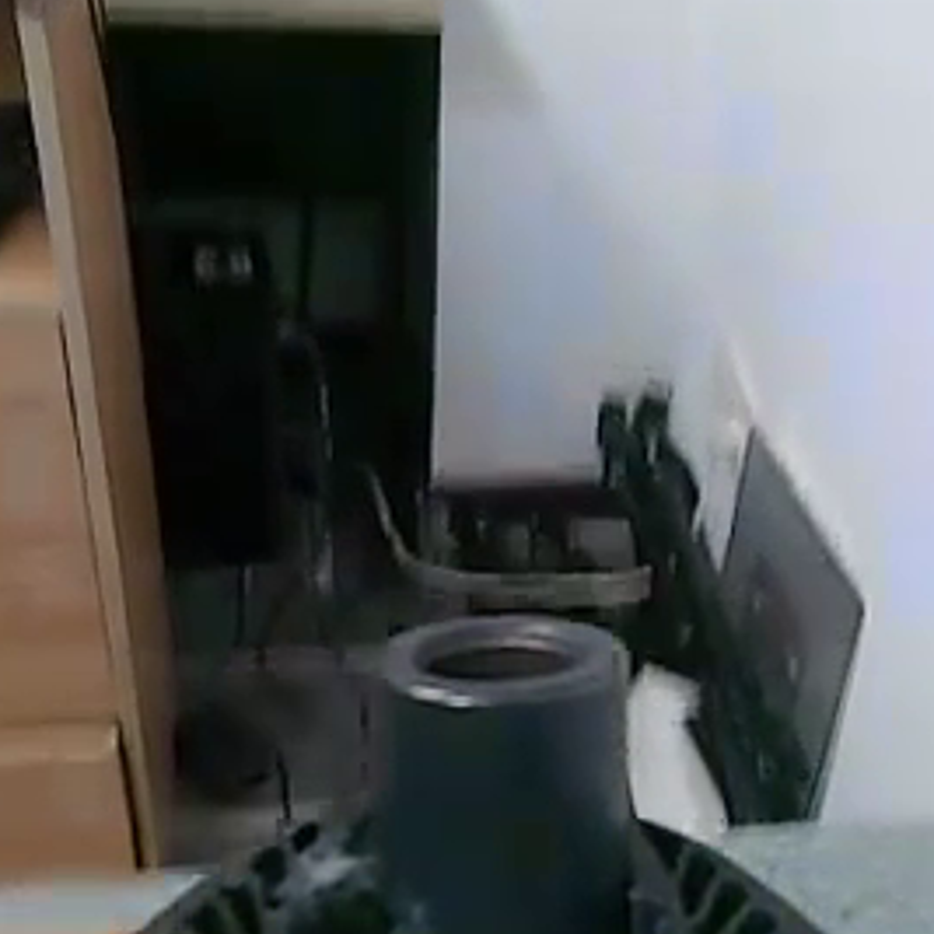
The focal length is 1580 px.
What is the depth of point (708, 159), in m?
1.469
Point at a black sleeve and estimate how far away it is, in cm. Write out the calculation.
Pixel: (512, 809)
Opposite edges: (383, 879), (631, 879)
Size in the image = 631 - 383 = 248 px
Physical size ≈ 1.9 cm
Depth = focal length · physical size / size in the image = 1580 · 1.9 / 248 = 12.1 cm
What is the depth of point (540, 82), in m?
1.438
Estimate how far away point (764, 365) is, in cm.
135.2
